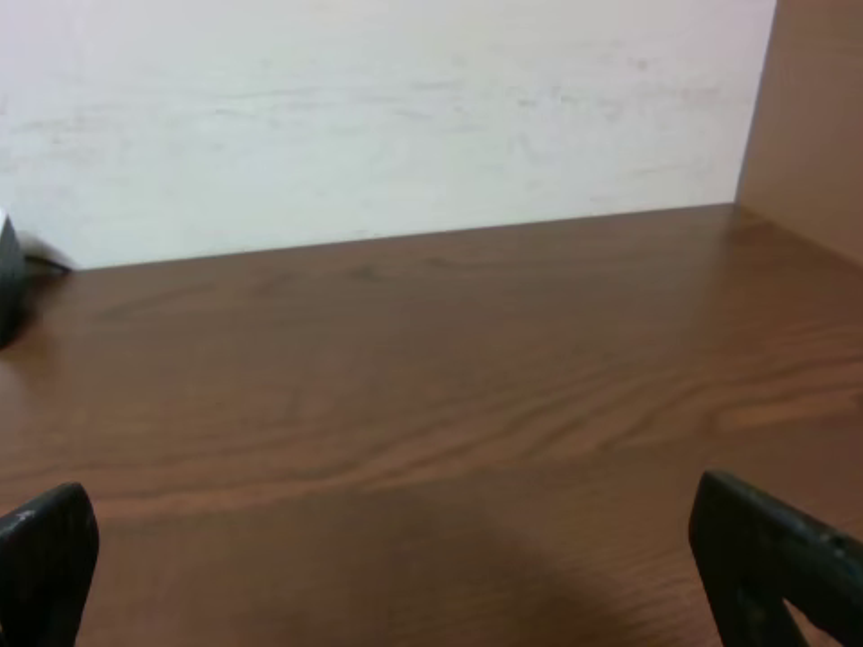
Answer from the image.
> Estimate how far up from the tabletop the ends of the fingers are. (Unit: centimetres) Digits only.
16.6
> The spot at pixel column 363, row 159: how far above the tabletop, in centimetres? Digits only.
8.6
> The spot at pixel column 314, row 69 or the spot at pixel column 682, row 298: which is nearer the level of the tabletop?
spot at pixel column 682, row 298
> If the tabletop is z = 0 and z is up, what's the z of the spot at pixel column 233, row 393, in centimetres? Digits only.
0.0
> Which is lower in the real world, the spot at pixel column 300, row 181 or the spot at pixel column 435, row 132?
spot at pixel column 300, row 181
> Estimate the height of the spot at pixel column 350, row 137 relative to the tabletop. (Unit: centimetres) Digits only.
10.9
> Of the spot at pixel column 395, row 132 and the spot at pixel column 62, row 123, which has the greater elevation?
spot at pixel column 62, row 123
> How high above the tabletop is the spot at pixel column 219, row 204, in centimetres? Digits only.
5.3
